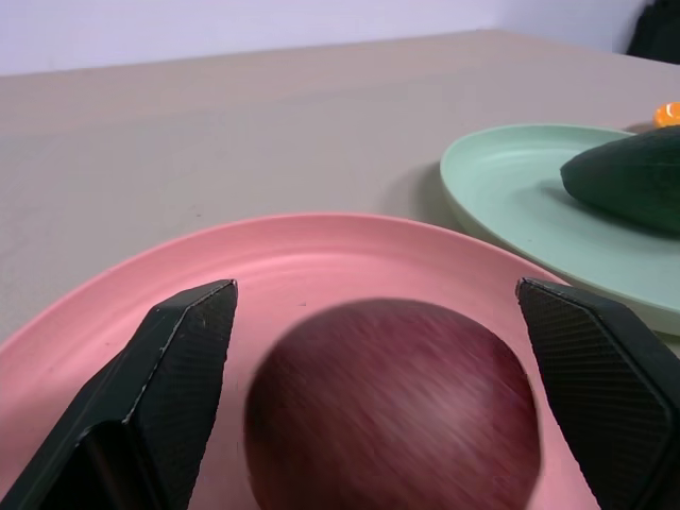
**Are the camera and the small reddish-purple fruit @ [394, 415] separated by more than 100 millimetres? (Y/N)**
N

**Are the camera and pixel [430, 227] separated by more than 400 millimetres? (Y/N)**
N

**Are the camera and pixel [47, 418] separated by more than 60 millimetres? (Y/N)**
Y

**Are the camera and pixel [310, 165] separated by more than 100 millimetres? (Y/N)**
Y

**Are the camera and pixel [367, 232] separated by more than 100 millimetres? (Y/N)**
Y

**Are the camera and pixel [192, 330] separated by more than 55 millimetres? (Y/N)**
Y

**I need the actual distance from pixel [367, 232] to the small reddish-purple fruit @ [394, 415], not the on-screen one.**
Approx. 123 millimetres

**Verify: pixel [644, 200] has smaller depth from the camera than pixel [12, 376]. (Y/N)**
N

